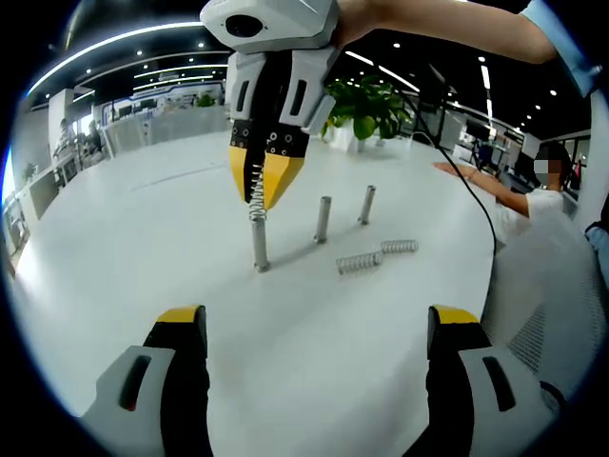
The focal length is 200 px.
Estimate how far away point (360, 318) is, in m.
0.17
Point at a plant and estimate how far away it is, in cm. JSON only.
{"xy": [368, 102], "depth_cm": 54.0}
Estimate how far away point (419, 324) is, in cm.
15.8
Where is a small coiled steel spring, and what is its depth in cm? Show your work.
Location: (257, 204)
Edges: (258, 165), (258, 219)
Size in pixels = 219 - 165 = 54 px
Physical size ≈ 4.5 cm
Depth = focal length × physical size / size in pixels = 200 × 4.5 / 54 = 16.7 cm
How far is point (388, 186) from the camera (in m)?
0.45
